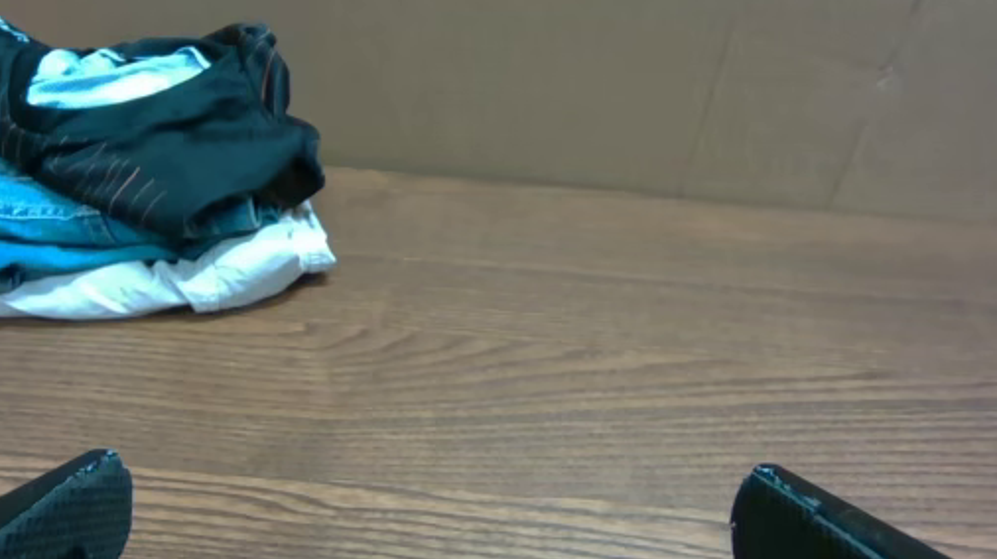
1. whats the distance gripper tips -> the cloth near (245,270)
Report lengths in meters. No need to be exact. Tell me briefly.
The gap is 0.32 m.
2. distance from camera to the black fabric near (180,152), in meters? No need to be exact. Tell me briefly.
About 0.38 m from the camera.
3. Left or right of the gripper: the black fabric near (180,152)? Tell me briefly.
Left, that's it.
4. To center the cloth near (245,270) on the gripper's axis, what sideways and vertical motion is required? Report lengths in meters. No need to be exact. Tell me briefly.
It's 0.12 m left and 0.10 m down.
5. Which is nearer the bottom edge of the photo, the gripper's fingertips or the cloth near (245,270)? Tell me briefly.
The gripper's fingertips are closer to the bottom edge than the cloth near (245,270).
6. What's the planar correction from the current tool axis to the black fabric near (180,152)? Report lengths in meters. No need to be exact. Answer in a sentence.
It's 0.15 m left and 0.04 m down in the gripper's frame.
